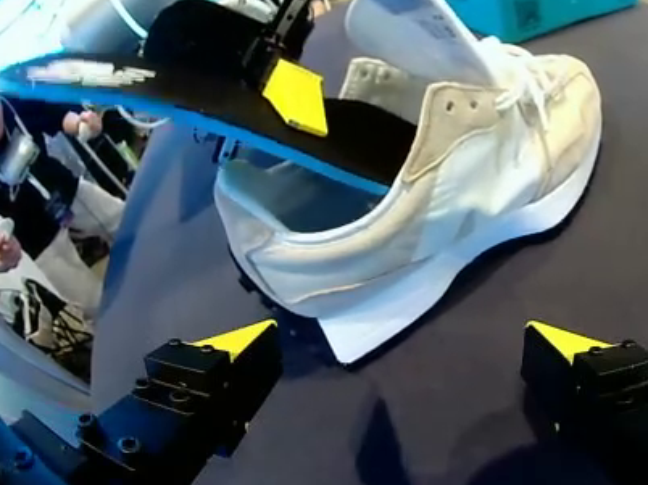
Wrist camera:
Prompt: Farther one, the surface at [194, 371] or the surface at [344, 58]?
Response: surface at [344, 58]

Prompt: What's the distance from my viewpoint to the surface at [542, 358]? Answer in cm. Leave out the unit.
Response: 8.6

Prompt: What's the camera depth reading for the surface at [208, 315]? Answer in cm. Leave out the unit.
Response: 28.8

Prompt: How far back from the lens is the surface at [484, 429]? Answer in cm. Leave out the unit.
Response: 14.5

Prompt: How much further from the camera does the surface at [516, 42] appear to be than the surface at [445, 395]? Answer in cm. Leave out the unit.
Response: 14.7

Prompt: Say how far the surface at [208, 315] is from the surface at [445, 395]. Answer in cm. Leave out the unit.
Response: 20.8

